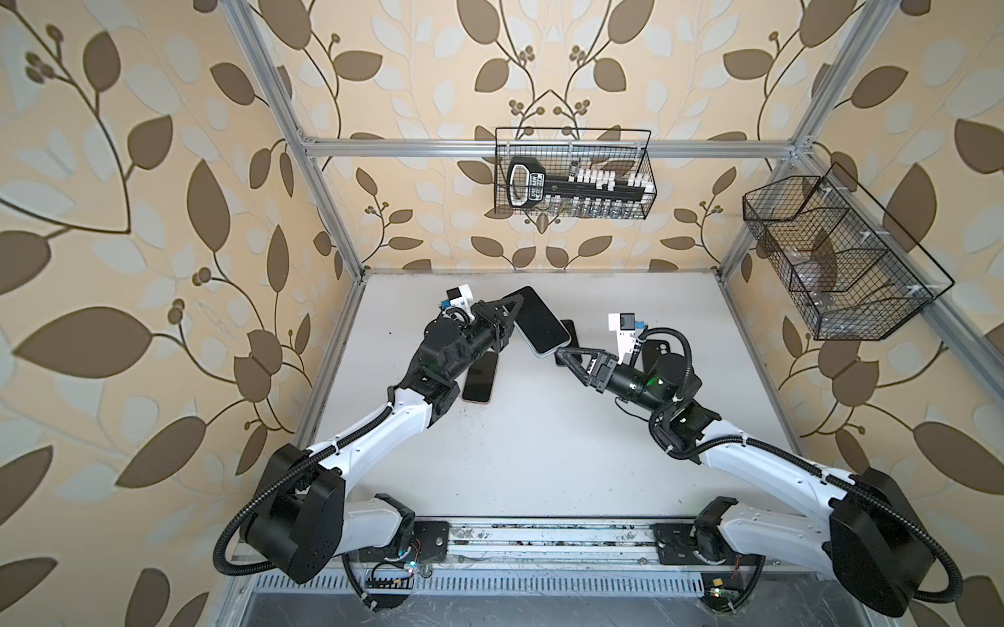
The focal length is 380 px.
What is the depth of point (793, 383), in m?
0.97
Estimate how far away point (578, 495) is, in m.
0.81
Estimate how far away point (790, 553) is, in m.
0.53
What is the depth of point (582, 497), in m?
0.81
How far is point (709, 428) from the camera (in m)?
0.58
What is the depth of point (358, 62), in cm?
81.2
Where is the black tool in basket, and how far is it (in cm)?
(528, 186), 85.2 cm
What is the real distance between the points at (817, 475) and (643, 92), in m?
0.79
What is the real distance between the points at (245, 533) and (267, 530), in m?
0.03
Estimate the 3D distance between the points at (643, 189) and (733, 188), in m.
0.35
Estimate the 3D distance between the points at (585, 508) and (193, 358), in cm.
77.9
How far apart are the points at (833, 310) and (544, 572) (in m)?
0.69
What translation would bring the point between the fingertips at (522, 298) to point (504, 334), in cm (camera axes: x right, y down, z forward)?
-3.4, 6.7, -4.7
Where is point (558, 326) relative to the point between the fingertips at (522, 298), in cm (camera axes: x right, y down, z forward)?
6.5, 5.2, -3.5
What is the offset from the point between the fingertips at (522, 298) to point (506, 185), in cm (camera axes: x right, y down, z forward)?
-3.3, -25.5, 10.8
